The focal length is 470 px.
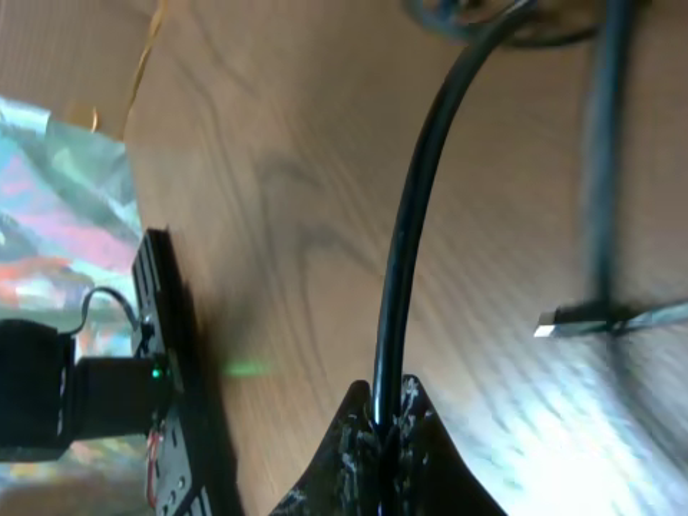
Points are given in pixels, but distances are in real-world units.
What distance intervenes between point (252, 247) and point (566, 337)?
0.835ft

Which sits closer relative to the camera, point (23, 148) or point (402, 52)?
point (402, 52)

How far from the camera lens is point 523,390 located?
0.17 m

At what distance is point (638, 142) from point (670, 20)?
0.04 meters

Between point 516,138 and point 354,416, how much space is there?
15.4cm

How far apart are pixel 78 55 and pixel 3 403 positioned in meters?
0.61

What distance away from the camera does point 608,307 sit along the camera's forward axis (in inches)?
5.97

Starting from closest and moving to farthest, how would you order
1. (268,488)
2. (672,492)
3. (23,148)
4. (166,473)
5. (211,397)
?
1. (672,492)
2. (268,488)
3. (166,473)
4. (211,397)
5. (23,148)

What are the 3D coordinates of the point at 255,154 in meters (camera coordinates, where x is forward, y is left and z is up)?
(0.387, 0.072, 0.085)

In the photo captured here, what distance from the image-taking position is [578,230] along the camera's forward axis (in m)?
0.16

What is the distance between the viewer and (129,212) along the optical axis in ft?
3.01

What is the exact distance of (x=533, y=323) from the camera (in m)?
0.17

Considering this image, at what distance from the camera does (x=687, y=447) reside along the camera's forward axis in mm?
129

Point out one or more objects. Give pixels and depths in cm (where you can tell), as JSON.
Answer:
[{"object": "small plug", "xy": [551, 328], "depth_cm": 16.7}, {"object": "black cable", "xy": [412, 187]}]

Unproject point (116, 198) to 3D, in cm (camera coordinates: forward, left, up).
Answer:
(89.2, 42.2, 11.1)

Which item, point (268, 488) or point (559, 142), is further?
point (268, 488)

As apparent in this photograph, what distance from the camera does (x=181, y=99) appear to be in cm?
57.2

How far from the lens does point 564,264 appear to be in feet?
0.55
